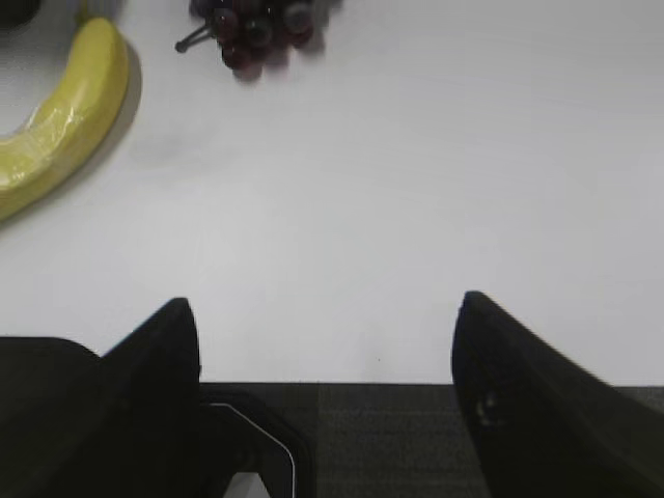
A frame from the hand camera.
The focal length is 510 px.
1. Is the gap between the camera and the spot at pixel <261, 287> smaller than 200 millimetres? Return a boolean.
false
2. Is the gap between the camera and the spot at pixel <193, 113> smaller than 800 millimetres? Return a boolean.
true
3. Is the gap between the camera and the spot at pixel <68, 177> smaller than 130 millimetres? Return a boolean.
false
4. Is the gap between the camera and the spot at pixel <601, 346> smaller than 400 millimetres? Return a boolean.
true
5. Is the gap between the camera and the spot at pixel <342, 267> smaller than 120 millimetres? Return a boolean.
false
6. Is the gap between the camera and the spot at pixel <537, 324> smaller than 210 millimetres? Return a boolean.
false
